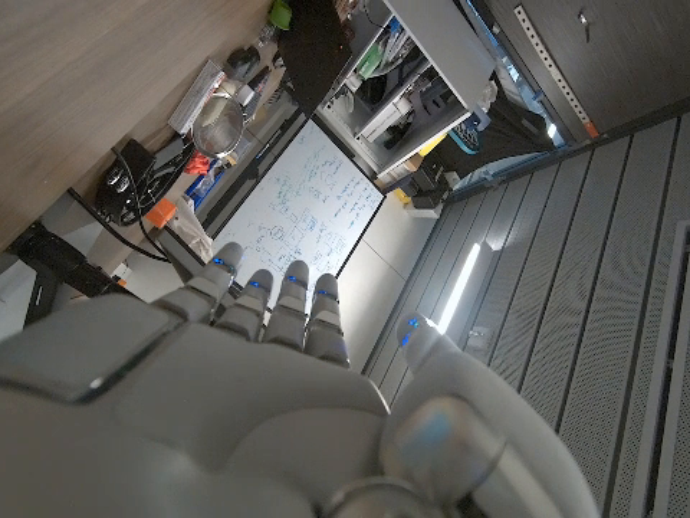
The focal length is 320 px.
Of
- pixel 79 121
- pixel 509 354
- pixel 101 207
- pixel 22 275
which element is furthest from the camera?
pixel 509 354

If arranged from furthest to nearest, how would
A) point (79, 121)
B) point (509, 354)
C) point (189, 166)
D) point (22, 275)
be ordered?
point (509, 354)
point (189, 166)
point (22, 275)
point (79, 121)

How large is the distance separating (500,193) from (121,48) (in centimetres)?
249.8

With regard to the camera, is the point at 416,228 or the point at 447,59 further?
the point at 416,228

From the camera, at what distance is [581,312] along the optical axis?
1407mm

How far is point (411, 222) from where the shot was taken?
2751 mm

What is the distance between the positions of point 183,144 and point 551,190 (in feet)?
6.920

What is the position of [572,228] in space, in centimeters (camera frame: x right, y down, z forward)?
(122.2, -15.1, 171.4)

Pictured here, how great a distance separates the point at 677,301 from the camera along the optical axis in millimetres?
1172

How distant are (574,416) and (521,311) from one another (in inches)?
21.68

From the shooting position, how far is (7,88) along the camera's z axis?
238 millimetres

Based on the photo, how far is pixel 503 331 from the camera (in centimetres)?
166.5

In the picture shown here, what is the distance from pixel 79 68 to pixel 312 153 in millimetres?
1925

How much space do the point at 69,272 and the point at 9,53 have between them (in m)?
0.281

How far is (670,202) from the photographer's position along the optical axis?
1.394 meters

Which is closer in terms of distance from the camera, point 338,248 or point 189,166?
point 189,166

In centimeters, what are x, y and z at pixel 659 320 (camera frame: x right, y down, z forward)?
(115.5, 20.9, 116.8)

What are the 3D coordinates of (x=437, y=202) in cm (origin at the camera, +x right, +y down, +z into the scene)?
(70.8, -39.8, 243.7)

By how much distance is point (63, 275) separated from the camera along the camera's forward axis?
42.0cm

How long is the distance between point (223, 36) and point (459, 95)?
1.521 metres

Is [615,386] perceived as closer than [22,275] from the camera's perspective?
No

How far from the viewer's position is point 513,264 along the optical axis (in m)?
1.881

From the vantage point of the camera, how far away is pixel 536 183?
215.2 cm
